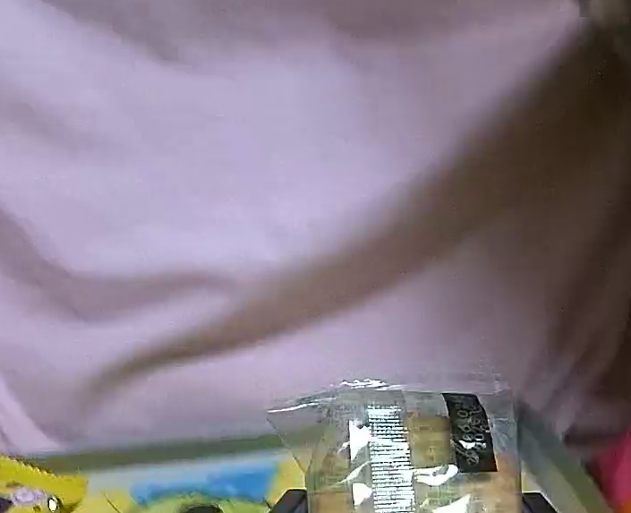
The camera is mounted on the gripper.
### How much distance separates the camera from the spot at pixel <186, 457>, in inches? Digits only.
14.3

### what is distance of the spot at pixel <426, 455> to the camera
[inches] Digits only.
5.1

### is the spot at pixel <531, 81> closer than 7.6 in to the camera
nope

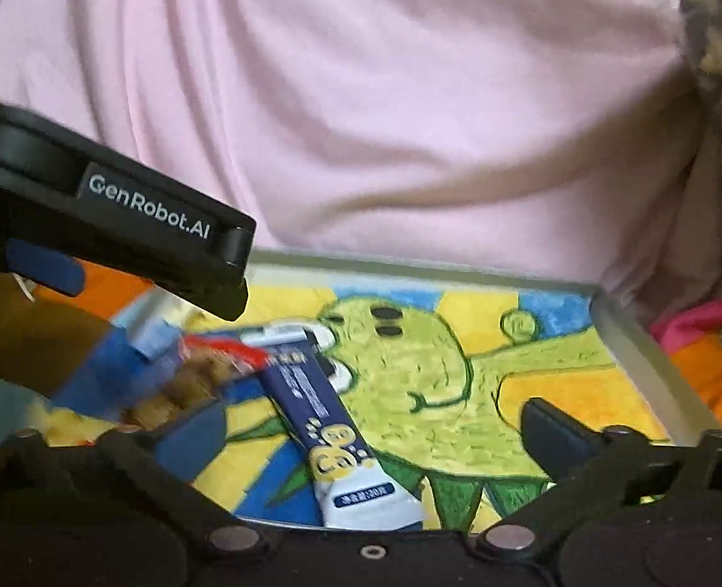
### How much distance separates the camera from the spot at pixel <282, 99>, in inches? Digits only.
14.2

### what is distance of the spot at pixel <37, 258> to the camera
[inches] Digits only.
6.3

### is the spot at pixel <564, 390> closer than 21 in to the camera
yep

